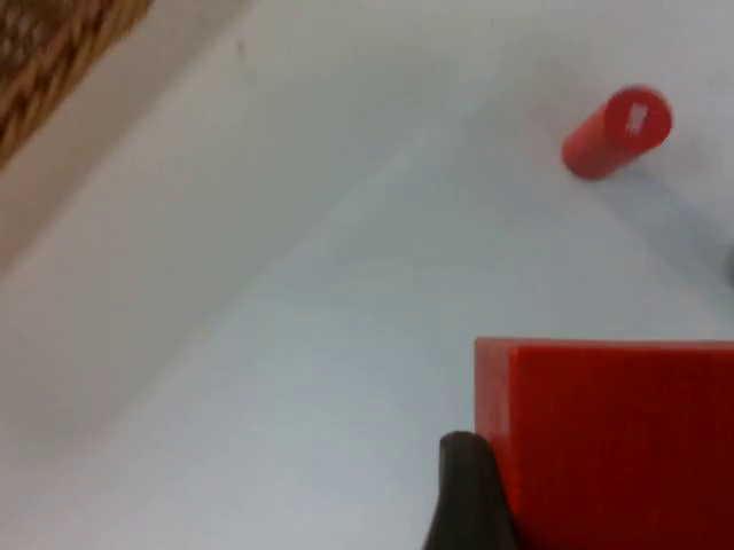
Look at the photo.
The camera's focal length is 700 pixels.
**In this picture, how far from the camera is the basket @ (51, 50), in centimetres? Just the number.**
32.0

**What's the distance between the spot at (248, 180) and the basket @ (51, 50), in centimetres? Just the number.**
10.4

**I'm wondering how far the cylinder @ (617, 132) is from the spot at (720, 232). In centimetres, please. Just the number.**
9.8

**How far off is the cylinder @ (617, 132) from whoever took this picture, in centimetres? Just the number.**
29.2

**Estimate the distance from the camera to the spot at (73, 81). In centimetres, please. Just the number.**
33.8

